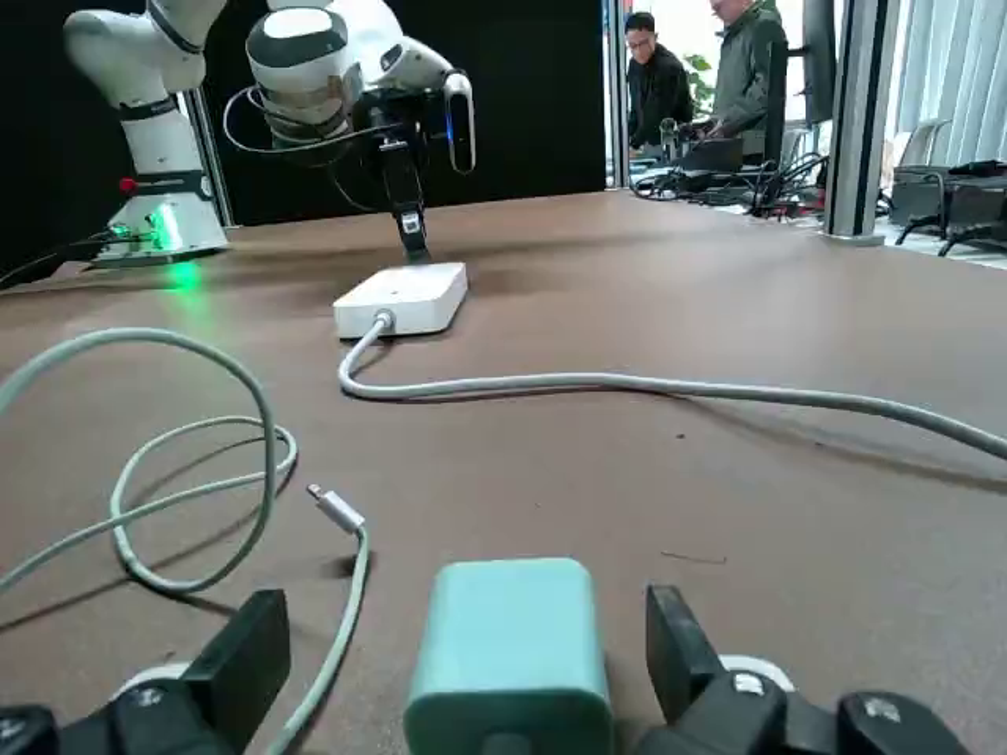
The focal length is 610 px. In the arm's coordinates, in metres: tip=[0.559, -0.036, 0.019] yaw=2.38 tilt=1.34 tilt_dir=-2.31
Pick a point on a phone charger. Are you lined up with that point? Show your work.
Phone charger: pixel (507, 645)
Spot straight below the gripper: (472, 593)
Gap right in the image ≈ 0.009 m
Gap up in the image ≈ -0.024 m
Image right, in the arm's axes = (cos(yaw), sin(yaw)) = (cos(2.38), sin(2.38)) = (-0.724, 0.690)
Image up, in the arm's axes = (-sin(yaw), cos(yaw)) = (-0.690, -0.724)
Move = gap right × image right + gap up × image up = 0.009 × (-0.724, 0.690) + (-0.024) × (-0.690, -0.724) = (0.010, 0.024) m
Target = tip + move = (0.559, -0.036) + (0.010, 0.024) = (0.569, -0.012) m
Length of the move = √(0.010² + 0.024²) = 0.026 m
Lined up (within 0.02 m)? 0.026 ≥ 0.02, so no
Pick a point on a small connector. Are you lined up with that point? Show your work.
Small connector: pixel (339, 507)
Spot straight below the gripper: (472, 593)
Gap right in the image ≈ -0.050 m
Gap up in the image ≈ 0.055 m
Image right, in the arm's axes = (cos(yaw), sin(yaw)) = (cos(2.38), sin(2.38)) = (-0.724, 0.690)
Image up, in the arm's axes = (-sin(yaw), cos(yaw)) = (-0.690, -0.724)
Move = gap right × image right + gap up × image up = -0.050 × (-0.724, 0.690) + 0.055 × (-0.690, -0.724) = (-0.002, -0.074) m
Target = tip + move = (0.559, -0.036) + (-0.002, -0.074) = (0.557, -0.110) m
Length of the move = √((-0.002)² + (-0.074)²) = 0.074 m
Lined up (within 0.02 m)? 0.074 ≥ 0.02, so no
